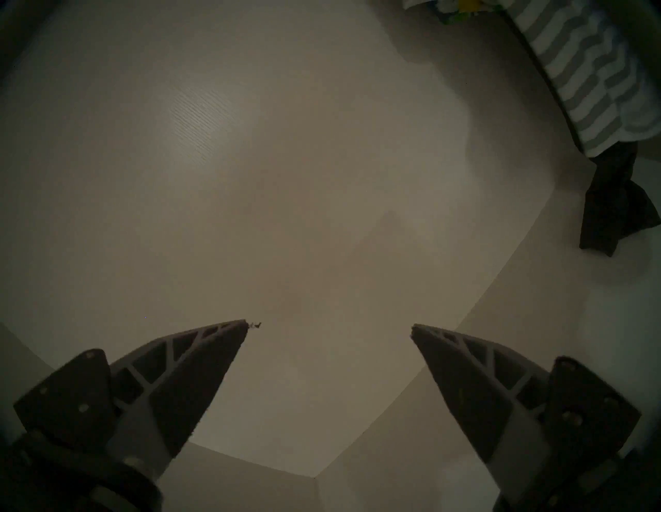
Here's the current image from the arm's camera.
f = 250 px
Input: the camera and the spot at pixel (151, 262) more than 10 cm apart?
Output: Yes
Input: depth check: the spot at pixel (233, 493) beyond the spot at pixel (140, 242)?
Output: Yes
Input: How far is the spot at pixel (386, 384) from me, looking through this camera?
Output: Roughly 43.8 cm
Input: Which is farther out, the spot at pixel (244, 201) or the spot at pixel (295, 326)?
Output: The spot at pixel (295, 326)
